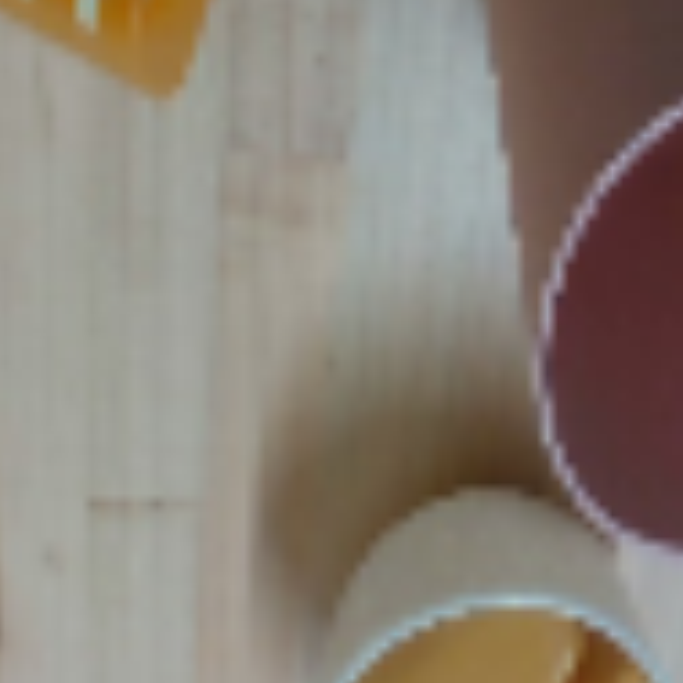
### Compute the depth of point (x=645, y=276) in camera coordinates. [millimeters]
296 mm.

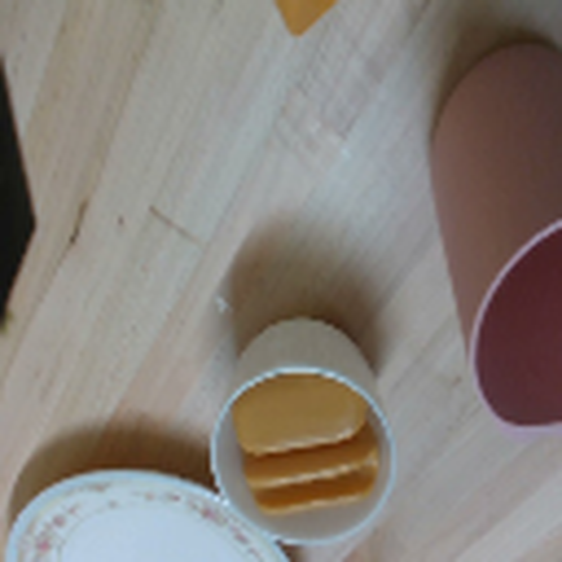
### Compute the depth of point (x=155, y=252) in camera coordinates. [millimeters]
309 mm.

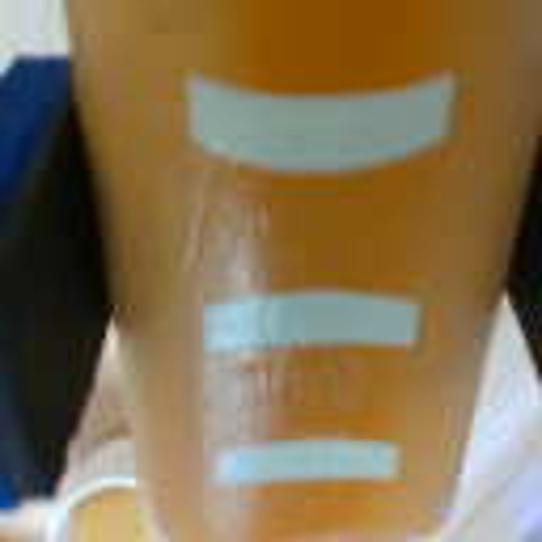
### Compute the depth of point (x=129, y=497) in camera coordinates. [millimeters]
368 mm.

